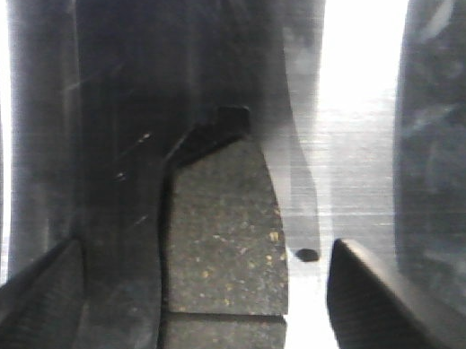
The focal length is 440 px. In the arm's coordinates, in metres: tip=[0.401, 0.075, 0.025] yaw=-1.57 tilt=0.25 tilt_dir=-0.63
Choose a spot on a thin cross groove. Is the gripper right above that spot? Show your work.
Thin cross groove: at (225, 317)
Spot straight below the gripper: (200, 261)
Gap right in the picture ≈ 0.008 m
Gap up in the picture ≈ -0.017 m
Picture right, in the arm's axes = (cos(yaw), sin(yaw)) = (cos(-1.57), sin(-1.57)) = (0.001, -1.000)
Picture up, in the arm's axes = (-sin(yaw), cos(yaw)) = (1.000, 0.001)
Move = gap right × picture right + gap up × picture up = 0.008 × (0.001, -1.000) + (-0.017) × (1.000, 0.001) = (-0.017, -0.008) m
Goal = tip + move = (0.401, 0.075) + (-0.017, -0.008) = (0.384, 0.067) m
Distance to move = √((-0.017)² + (-0.008)²) = 0.019 m
Lined up (within 0.02 m)? 0.019 < 0.02, so yes
